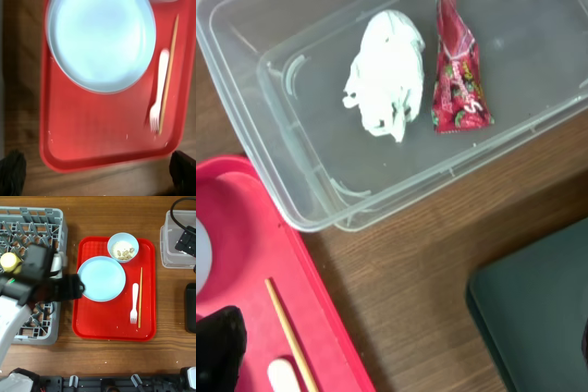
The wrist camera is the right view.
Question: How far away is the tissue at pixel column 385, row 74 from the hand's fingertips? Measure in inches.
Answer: 10

